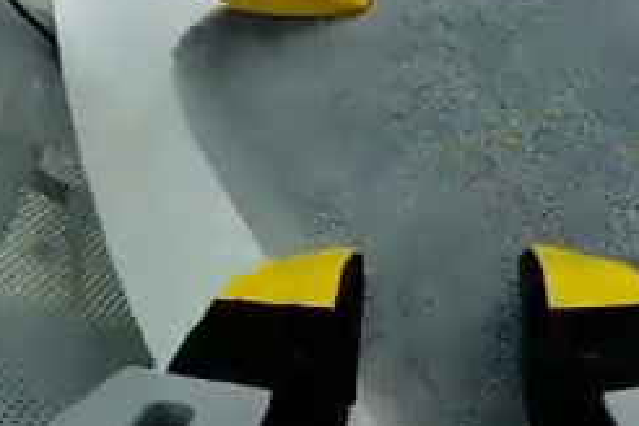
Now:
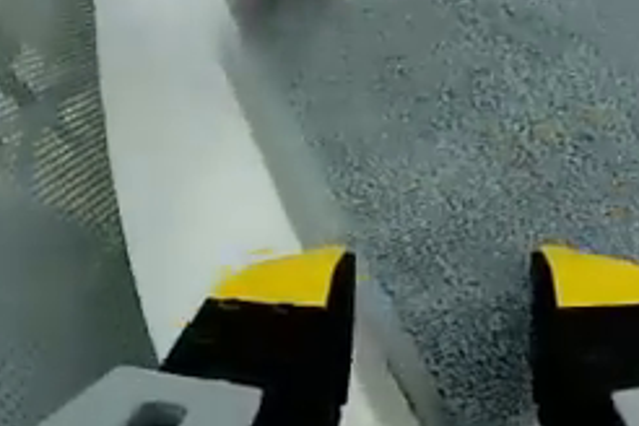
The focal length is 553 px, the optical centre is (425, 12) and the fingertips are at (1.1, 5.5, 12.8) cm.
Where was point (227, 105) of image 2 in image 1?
[203, 175]
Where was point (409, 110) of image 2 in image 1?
[362, 142]
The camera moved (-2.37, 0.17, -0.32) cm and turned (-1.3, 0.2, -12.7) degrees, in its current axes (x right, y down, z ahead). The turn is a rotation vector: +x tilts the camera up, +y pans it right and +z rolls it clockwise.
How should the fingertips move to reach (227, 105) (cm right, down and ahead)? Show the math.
Same point in image 1: (203, 175)
Lens distortion: too large to triangulate
Depth ≈ 19.8 cm
Right of the camera ≈ -7.5 cm
Down from the camera ≈ 3.5 cm
From the fingertips = (right, down, depth) - fingertips = (-7.5, 3.5, 19.8) - (1.1, 5.5, 12.8) = (-8.6, -2.0, 7.0) cm
Between the fingers? no
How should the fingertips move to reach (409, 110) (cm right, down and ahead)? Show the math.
Same point in image 1: (362, 142)
Lens distortion: small
With the camera's turn undone = (362, 142) rotated by (1.3, -0.2, 12.7) degrees = (335, 112)
Disparity in x = 335 - 409 = -74 px
Pixels from centre = 335 - 425 = -90 px
Depth = (focal length · move right - pixels from centre · move ahead) / disparity = (553 · (-2.37) - (-90) · (-0.32)) / (-74) = (-1310.61 - 28.8) / (-74) = -1339.41 / (-74) = 18.1 cm
Right of the camera = (x - centre x) · depth / focal length = (409 - 425) · 18.1 / 553 = -0.5 cm
Down from the camera = (y - centre y) · depth / focal length = (110 - 12) · 18.1 / 553 = 3.2 cm
From the fingertips = (right, down, depth) - fingertips = (-0.5, 3.2, 18.1) - (1.1, 5.5, 12.8) = (-1.6, -2.3, 5.3) cm
Between the fingers? no
